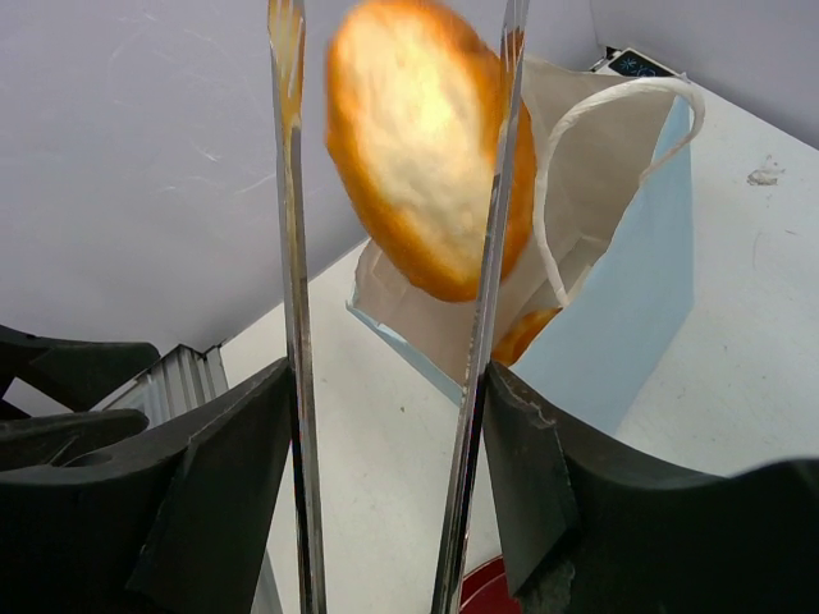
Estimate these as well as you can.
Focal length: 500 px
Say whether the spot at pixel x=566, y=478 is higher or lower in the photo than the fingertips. Lower
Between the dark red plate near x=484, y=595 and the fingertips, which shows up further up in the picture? The fingertips
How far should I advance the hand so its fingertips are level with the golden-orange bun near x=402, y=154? About 10.2 cm
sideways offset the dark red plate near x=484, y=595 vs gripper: Right: 7.0 cm
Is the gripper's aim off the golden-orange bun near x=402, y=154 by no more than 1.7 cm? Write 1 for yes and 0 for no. 1
